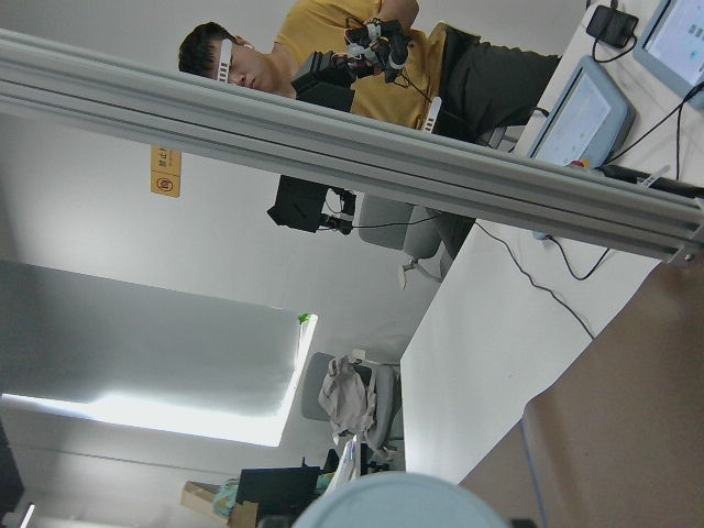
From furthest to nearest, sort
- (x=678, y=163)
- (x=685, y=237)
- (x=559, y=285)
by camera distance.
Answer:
(x=559, y=285) → (x=678, y=163) → (x=685, y=237)

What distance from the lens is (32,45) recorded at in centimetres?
40.7

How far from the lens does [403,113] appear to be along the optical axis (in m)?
1.551

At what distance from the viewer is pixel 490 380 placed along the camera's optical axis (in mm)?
1141

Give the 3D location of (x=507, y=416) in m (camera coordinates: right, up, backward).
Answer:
(0.316, -0.315, -1.041)

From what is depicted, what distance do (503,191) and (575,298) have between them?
0.510 metres

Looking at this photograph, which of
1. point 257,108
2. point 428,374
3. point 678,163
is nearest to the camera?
point 257,108

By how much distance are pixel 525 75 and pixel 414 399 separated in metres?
0.991

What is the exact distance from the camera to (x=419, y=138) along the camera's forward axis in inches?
17.77

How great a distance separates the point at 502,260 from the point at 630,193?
734 mm

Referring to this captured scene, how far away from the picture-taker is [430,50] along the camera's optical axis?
1.498 m

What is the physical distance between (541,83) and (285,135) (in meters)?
1.030

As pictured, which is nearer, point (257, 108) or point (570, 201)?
point (257, 108)

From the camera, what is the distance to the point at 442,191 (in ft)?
1.551

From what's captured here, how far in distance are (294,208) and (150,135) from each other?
839 millimetres

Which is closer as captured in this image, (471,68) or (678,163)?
(678,163)

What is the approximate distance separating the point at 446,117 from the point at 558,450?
106.6 cm

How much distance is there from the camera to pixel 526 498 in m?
0.743

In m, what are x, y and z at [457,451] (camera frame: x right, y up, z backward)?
(0.252, -0.459, -1.234)

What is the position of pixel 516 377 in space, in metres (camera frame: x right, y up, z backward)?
(0.333, -0.236, -1.038)

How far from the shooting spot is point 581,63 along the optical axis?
956 mm

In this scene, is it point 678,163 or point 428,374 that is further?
point 428,374

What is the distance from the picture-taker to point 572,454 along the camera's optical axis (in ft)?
2.168
